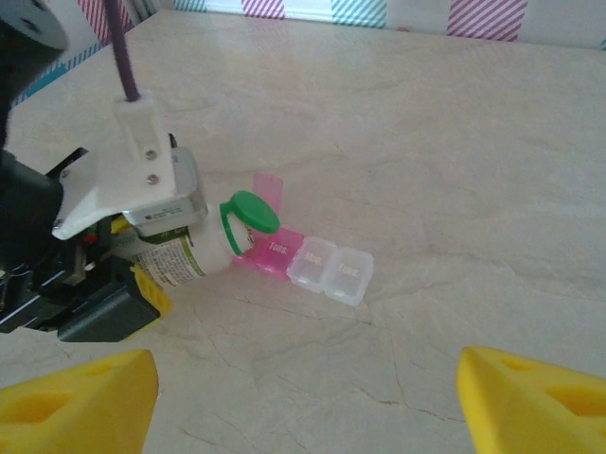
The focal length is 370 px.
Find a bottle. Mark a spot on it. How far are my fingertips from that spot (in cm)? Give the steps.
Where the fingertips would meet: at (304, 368), depth ≈ 9.3 cm
Bottle: at (177, 255), depth ≈ 23.4 cm
Ahead = object depth - fingertip depth = 23.4 - 9.3 = 14.1 cm
Right of the fingertips ≈ -7.8 cm
Down from the fingertips ≈ -1.8 cm
Straight-line distance = sqrt(ahead^2 + right^2 + down^2) = sqrt(14.1^2 + (-7.8)^2 + (-1.8)^2) = 16.2 cm
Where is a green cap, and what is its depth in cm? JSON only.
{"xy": [247, 205], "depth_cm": 25.1}
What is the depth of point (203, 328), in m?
0.289
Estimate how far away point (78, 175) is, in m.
0.204
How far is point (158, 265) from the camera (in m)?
0.235
